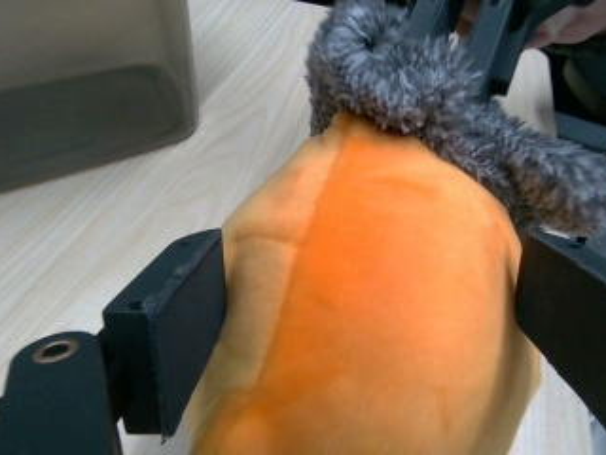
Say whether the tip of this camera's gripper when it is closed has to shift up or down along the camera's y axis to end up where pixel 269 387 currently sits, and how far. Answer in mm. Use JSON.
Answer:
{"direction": "down", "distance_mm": 24}

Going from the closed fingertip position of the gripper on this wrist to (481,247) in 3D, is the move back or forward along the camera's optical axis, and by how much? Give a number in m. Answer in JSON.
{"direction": "back", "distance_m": 0.020}

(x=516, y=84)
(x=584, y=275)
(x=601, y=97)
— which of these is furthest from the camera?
(x=516, y=84)

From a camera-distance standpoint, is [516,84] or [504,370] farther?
[516,84]

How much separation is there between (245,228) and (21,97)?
0.685 feet

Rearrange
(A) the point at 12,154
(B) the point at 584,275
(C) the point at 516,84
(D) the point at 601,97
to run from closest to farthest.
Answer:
(B) the point at 584,275 < (A) the point at 12,154 < (D) the point at 601,97 < (C) the point at 516,84

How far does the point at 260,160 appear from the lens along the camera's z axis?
0.966 feet

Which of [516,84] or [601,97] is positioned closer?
[601,97]

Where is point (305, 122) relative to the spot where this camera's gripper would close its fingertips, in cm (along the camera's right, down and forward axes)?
(-1.6, -8.9, 21.3)

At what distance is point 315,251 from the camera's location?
0.100 metres

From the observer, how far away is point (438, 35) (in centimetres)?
11.6

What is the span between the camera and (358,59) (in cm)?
11.2

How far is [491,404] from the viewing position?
79 mm

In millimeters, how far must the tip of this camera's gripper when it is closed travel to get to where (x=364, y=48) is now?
57

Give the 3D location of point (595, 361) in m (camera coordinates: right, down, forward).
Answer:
(0.052, 0.024, 0.068)

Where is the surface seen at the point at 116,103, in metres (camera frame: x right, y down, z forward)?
(-0.115, -0.077, 0.262)

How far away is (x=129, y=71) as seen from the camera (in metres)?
0.251

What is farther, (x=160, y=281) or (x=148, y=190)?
(x=148, y=190)

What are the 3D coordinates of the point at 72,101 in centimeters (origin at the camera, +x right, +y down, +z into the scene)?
(-13.4, -7.4, 24.9)

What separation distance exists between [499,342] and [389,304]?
27 millimetres

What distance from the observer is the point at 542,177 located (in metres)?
0.106

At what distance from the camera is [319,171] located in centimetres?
10.4

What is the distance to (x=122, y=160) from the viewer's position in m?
0.293

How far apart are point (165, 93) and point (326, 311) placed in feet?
0.782

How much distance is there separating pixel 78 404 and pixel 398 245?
0.212 ft

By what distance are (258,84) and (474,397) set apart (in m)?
0.330

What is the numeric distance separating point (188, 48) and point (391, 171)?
0.211m
